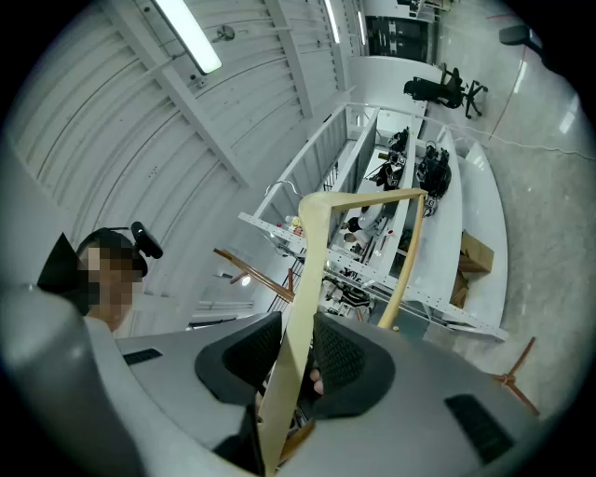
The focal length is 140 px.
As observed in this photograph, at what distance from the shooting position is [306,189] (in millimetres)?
1371

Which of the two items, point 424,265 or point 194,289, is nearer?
point 424,265

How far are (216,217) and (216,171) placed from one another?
56.4 centimetres

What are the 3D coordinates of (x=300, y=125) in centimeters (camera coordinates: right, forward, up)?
(2.8, 216.0, 211.4)

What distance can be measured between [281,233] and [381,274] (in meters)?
0.569

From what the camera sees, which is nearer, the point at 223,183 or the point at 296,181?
the point at 296,181

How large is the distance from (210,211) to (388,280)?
6.072 ft

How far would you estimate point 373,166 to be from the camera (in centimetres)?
348.6

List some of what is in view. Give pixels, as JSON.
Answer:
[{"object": "wooden hanger", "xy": [311, 244]}]

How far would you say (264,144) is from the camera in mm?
1783

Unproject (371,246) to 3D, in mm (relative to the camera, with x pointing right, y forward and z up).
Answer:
(1259, 2294, -103)

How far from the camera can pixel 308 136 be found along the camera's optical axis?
2.465m

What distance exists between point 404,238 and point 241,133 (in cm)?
285.9

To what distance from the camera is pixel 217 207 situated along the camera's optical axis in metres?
1.597

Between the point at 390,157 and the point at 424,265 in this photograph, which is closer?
the point at 424,265

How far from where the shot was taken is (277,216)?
1148 millimetres

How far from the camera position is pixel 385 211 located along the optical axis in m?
0.810

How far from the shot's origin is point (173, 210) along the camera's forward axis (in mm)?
1142
